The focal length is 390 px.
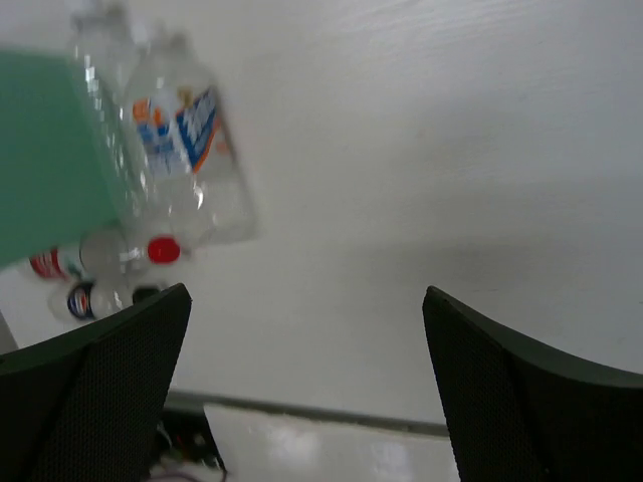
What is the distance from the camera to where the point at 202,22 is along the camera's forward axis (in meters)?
0.347

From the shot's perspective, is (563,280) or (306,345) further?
(306,345)

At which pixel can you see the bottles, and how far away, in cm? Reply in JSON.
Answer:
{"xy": [206, 191], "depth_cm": 40.1}

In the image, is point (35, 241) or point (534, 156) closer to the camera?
point (534, 156)

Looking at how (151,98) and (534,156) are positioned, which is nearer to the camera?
(534,156)

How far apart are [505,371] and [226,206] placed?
1.190ft

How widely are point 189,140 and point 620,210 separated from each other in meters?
0.343

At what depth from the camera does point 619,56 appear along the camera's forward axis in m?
0.258

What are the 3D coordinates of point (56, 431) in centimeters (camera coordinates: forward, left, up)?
(7.5, 5.1, -3.6)

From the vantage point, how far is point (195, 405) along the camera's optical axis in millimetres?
551

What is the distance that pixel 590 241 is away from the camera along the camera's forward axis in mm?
304

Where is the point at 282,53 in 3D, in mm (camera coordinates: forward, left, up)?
(333, 33, 165)

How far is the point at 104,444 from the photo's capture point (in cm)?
9.2

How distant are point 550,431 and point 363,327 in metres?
0.344

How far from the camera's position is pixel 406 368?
40.7cm

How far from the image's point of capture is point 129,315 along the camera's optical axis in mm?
107

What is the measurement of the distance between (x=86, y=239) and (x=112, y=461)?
395mm

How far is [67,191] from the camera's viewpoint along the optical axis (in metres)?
0.375
